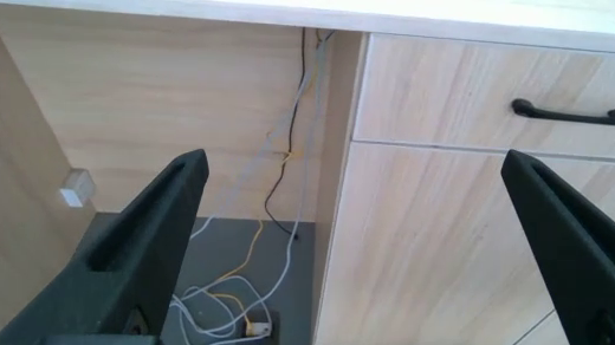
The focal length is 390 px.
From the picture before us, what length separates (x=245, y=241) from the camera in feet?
4.153

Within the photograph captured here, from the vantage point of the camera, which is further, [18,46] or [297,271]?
[297,271]

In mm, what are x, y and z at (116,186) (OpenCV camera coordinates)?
(-579, 43, 1256)

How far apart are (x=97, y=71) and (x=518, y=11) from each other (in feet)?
3.012

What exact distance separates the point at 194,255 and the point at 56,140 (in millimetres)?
492

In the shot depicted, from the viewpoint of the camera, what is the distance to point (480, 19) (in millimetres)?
345

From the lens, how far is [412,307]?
28.68 inches

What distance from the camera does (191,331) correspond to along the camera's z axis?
1094 millimetres

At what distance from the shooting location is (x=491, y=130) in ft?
1.389

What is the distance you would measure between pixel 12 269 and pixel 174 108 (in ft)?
1.778

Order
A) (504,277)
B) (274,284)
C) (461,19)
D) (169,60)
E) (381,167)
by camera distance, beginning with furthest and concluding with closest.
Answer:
1. (274,284)
2. (169,60)
3. (504,277)
4. (381,167)
5. (461,19)

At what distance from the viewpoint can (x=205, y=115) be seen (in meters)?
1.037

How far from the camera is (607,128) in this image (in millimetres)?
414

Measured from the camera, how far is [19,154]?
0.995 metres

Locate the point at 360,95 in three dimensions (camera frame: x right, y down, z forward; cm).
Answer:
(5.3, -7.7, 40.0)

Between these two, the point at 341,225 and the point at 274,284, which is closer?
the point at 341,225

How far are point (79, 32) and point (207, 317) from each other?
76.8cm

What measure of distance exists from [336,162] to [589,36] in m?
0.305

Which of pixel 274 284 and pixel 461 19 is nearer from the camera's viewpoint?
pixel 461 19

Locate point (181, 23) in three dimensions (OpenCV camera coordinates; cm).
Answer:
(-26.5, -31.5, 86.8)

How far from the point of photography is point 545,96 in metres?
0.389

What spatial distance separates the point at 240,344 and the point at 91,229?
1.989ft

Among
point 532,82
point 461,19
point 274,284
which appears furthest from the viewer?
point 274,284
